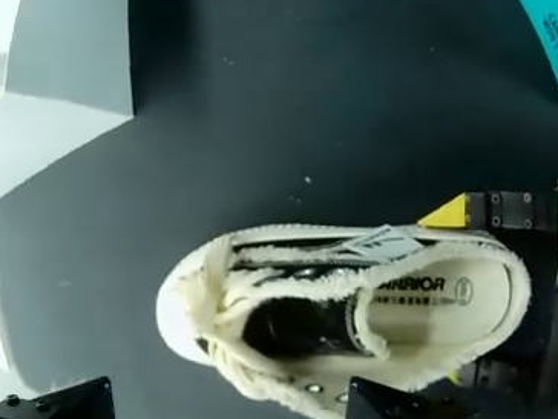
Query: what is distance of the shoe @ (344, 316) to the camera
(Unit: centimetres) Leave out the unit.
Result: 14.9
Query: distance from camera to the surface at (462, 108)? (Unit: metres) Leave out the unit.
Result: 0.202
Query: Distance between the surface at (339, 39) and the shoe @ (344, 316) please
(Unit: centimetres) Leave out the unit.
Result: 20.4
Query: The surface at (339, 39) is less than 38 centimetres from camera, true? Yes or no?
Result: yes
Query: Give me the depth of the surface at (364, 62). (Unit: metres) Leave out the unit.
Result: 0.224
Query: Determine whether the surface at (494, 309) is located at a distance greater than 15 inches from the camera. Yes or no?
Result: no
